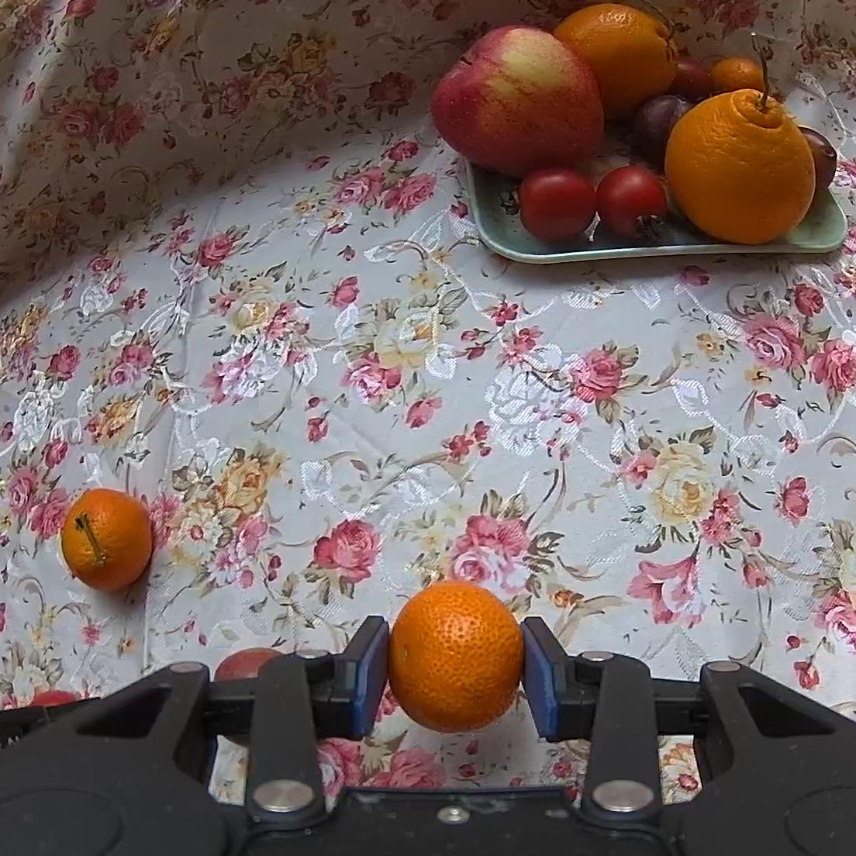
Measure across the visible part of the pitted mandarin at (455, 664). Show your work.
Physical span ≈ 3.5 cm
Endpoints: (455, 581), (455, 733)
Span in the image = 733 - 581 = 152 px
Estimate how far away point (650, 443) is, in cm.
20.8
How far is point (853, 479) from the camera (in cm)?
19.1
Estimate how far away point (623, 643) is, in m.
0.19
